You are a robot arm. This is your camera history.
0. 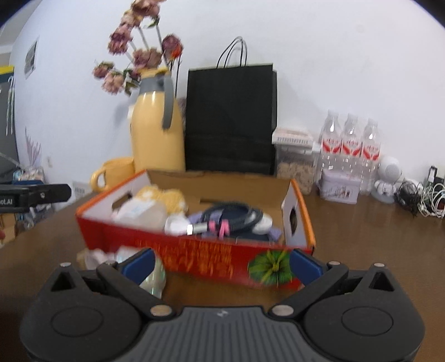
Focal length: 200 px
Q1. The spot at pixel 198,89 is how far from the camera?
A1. ~52.0 centimeters.

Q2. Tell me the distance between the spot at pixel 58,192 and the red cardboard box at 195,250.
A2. ~16.2 centimeters.

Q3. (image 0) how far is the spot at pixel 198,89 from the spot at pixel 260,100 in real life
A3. ~18.1 centimeters.

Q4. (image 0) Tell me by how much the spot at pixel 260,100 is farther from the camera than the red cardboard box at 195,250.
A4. ~24.0 centimeters.

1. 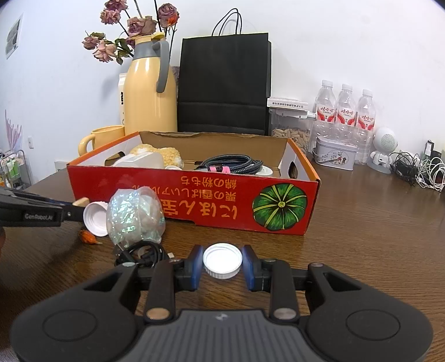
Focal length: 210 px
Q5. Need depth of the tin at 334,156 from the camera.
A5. ~48.3 centimeters.

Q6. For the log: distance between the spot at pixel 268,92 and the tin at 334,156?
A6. ~24.3 centimeters.

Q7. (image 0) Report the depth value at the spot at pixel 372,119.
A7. ~45.7 centimeters.

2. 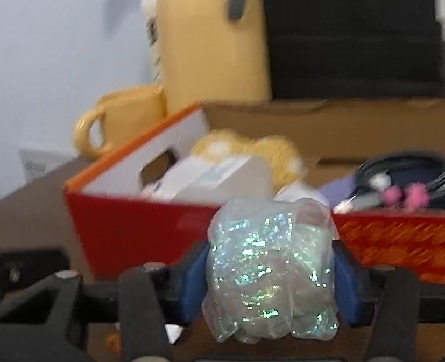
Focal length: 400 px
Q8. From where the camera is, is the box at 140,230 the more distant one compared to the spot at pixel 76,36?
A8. No.

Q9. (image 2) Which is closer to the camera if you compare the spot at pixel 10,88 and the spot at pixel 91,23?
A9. The spot at pixel 91,23.

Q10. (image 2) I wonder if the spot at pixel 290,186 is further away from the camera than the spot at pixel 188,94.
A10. No.

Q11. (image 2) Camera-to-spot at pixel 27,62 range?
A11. ~105.0 centimeters.

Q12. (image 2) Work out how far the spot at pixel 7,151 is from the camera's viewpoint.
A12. ~129.8 centimeters.

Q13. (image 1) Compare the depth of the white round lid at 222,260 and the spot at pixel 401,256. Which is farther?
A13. The spot at pixel 401,256.

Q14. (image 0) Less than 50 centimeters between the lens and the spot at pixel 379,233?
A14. Yes.

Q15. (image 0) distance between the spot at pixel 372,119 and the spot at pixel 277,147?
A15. ~33.0 centimeters.

